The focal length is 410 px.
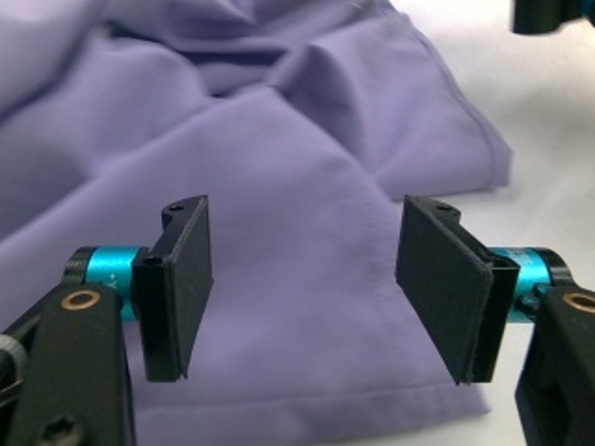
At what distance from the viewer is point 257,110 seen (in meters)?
0.151

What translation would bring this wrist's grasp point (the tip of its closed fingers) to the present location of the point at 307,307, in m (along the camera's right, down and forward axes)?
(0.002, 0.020, 0.017)

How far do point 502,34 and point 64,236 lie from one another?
297 millimetres

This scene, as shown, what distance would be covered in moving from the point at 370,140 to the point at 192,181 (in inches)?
3.55

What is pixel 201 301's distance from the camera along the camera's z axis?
0.092 m

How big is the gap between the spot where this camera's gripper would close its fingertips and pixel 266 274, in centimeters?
2.6

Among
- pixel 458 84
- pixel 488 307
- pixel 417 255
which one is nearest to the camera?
pixel 488 307

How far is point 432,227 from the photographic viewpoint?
9.1cm

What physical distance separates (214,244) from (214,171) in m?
0.027

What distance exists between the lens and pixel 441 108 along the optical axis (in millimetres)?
212

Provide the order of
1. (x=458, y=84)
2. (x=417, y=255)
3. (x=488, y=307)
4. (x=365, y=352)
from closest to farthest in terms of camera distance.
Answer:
(x=488, y=307) < (x=417, y=255) < (x=365, y=352) < (x=458, y=84)

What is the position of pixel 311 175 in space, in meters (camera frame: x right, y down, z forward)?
(0.005, -0.017, 0.148)

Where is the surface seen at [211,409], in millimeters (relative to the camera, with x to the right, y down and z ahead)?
(-24, 51, 108)

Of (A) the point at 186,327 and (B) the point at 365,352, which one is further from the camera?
(B) the point at 365,352

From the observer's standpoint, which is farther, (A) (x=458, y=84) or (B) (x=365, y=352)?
(A) (x=458, y=84)

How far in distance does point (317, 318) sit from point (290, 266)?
0.020 meters

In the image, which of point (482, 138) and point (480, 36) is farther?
point (480, 36)

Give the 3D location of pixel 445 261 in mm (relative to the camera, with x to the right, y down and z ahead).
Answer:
(30, 8, 86)

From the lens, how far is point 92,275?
0.248 feet

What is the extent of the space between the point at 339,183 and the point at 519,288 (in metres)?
0.081

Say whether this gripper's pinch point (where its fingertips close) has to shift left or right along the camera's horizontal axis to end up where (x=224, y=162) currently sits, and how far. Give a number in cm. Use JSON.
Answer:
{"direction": "left", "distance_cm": 2.8}

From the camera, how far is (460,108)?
0.213 m

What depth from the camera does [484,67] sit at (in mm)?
248

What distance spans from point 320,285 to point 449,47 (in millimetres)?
200

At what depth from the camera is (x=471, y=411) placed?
4.69 inches

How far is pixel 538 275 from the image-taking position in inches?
3.09

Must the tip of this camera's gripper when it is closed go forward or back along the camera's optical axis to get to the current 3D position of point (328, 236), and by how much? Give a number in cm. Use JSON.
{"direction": "forward", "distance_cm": 3.0}
